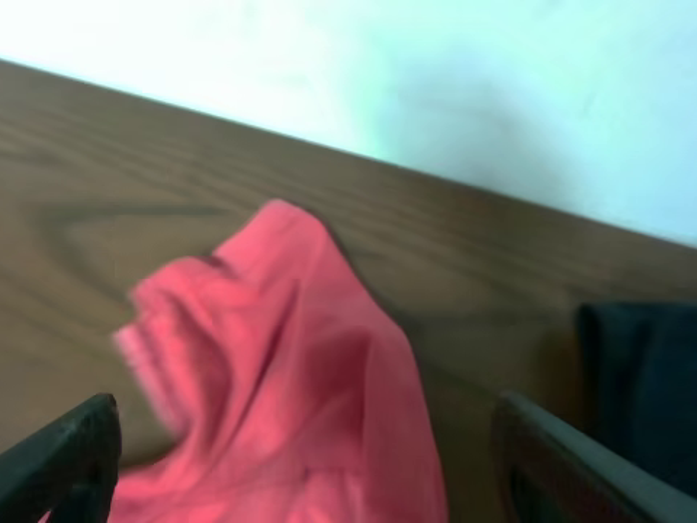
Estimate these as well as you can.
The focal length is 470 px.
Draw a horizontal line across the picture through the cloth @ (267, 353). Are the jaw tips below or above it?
In the picture, the jaw tips are below the cloth @ (267, 353).
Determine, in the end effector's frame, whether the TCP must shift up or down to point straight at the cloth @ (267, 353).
For pointing at the cloth @ (267, 353), the required vertical shift in the gripper's own frame is down.
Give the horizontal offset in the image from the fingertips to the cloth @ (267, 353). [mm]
Roughly 17 mm to the left for the cloth @ (267, 353).
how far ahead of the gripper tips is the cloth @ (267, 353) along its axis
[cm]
11.9 cm or so.
